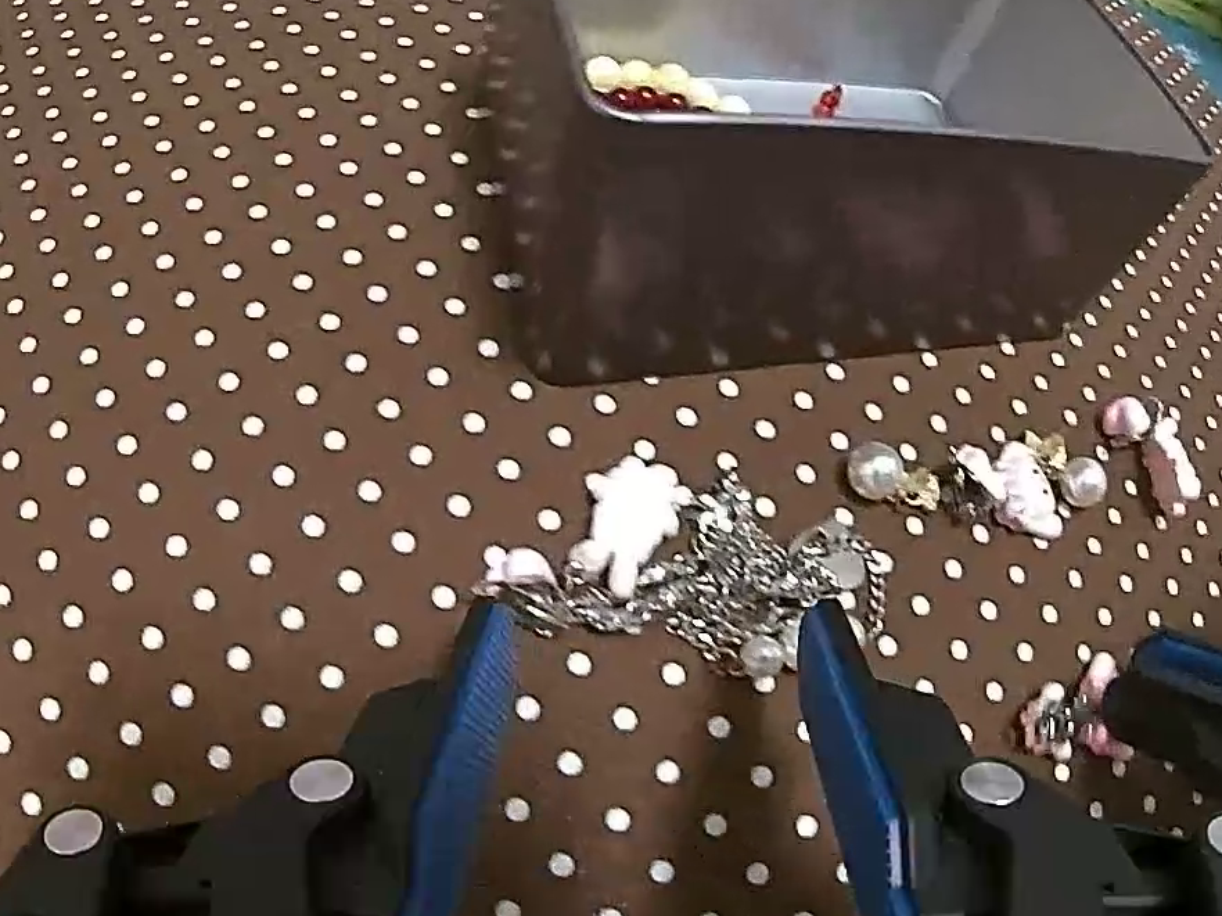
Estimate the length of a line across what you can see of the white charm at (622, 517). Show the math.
Actual span ≈ 2.4 cm
Opposite edges: (583, 571), (660, 465)
Span in pixels = √((660 - 583)² + (571 - 465)²) = 131 px
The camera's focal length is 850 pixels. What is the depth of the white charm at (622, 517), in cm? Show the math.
Depth = focal length · actual span / span in pixels = 850 · 2.4 / 131 = 15.6 cm
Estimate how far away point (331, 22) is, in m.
0.209
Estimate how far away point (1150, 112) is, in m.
0.168
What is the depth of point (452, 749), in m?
0.085
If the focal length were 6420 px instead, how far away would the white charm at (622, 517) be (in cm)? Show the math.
Depth = focal length · actual span / span in pixels = 6420 · 2.4 / 131 = 117.6 cm
